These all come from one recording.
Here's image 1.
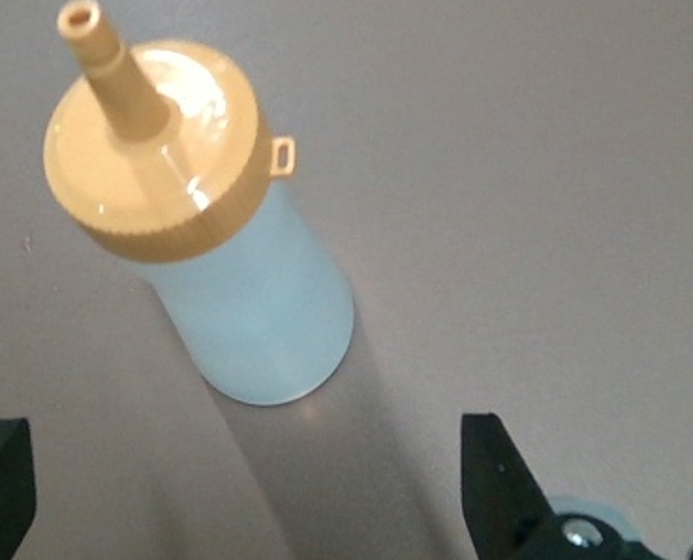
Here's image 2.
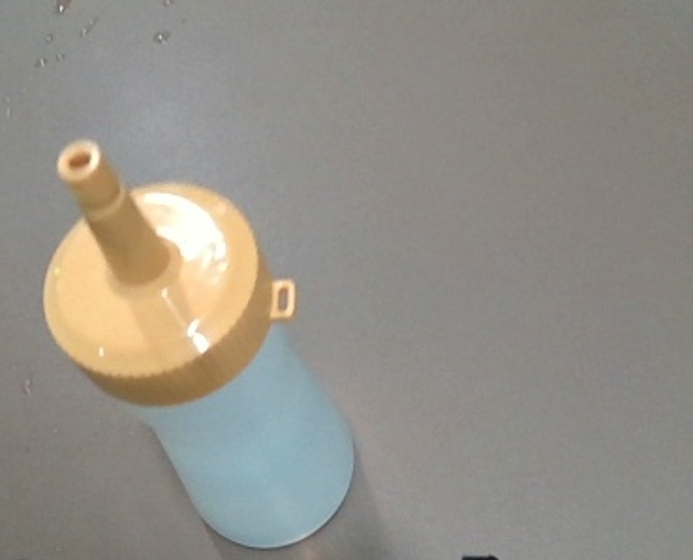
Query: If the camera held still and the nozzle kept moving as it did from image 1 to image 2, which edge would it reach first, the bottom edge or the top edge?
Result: the bottom edge
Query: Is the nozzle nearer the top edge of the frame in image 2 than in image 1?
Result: no
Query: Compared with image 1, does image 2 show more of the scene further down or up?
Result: up
